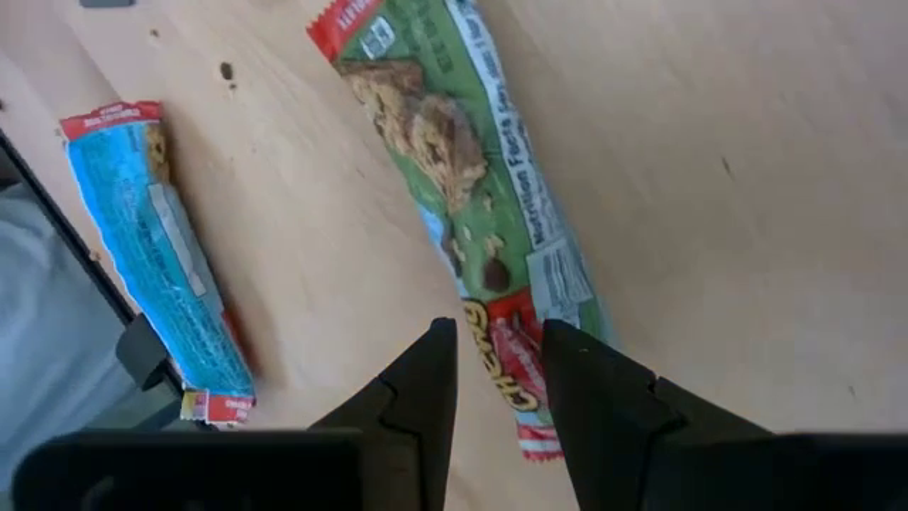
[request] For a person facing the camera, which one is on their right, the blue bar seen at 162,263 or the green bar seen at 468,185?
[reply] The blue bar
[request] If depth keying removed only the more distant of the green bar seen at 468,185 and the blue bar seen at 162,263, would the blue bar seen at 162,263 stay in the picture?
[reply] No
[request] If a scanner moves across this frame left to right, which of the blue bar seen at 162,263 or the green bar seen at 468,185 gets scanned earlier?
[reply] The blue bar
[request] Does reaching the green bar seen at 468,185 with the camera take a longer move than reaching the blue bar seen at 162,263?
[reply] No
